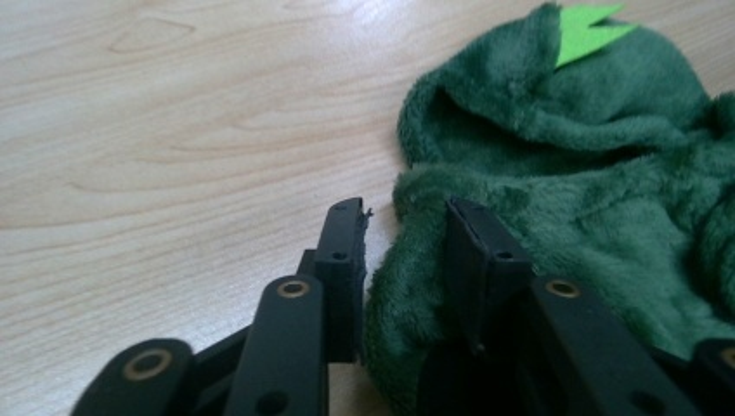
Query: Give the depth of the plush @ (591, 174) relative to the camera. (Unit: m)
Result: That's 0.107 meters.
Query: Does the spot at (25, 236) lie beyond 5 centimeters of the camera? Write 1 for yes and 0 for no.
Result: 1
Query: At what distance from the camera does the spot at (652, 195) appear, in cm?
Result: The camera is 10.7 centimeters from the spot at (652, 195).
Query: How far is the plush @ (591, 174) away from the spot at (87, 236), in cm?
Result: That's roughly 15.0 centimeters.
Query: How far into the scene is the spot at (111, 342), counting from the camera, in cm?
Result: Looks like 10.3 centimeters.
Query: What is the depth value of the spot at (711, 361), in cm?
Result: Somewhere near 5.4 centimeters.
